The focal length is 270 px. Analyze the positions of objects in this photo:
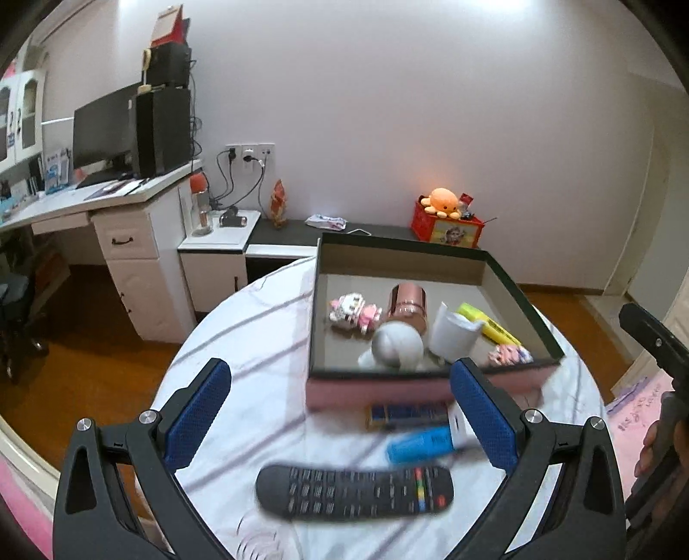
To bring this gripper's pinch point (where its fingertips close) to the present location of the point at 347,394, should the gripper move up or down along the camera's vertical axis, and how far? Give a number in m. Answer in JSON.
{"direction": "down", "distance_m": 0.056}

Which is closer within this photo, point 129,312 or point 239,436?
point 239,436

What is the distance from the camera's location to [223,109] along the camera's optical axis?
96.4cm

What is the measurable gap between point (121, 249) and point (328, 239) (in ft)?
2.899

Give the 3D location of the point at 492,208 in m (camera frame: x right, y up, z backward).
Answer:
(0.925, 0.450, -1.354)

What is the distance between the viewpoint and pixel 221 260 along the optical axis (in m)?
1.001

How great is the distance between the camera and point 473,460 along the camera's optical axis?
176mm

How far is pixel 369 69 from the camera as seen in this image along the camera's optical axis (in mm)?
914

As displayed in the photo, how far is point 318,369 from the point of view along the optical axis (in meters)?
0.191

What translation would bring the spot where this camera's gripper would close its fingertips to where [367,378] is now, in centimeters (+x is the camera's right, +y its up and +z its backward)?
(2.2, -3.8, -6.3)

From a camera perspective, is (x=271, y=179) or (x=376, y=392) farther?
(x=271, y=179)

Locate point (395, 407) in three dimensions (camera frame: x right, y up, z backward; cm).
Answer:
(5.1, -10.9, -21.3)

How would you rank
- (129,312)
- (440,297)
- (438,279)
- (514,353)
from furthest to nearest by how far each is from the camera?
(129,312)
(438,279)
(440,297)
(514,353)

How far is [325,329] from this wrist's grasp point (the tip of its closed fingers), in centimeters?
16.7

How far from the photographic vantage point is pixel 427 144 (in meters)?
1.145

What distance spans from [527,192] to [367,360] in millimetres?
1699

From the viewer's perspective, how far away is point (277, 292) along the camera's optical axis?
34.4cm

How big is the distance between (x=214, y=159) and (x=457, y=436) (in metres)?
1.375

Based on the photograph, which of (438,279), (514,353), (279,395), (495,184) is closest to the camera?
(279,395)

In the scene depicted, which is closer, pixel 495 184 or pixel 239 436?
pixel 239 436

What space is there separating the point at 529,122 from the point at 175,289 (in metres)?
2.024

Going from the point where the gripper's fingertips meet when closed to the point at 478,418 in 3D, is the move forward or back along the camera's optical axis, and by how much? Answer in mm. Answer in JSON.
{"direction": "back", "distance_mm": 53}

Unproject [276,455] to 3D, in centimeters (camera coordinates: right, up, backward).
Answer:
(-5.0, -13.7, -17.5)

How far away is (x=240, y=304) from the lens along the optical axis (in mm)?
318

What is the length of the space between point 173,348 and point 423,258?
1.171m

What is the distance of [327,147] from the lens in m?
1.135

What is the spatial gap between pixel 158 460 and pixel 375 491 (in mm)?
166
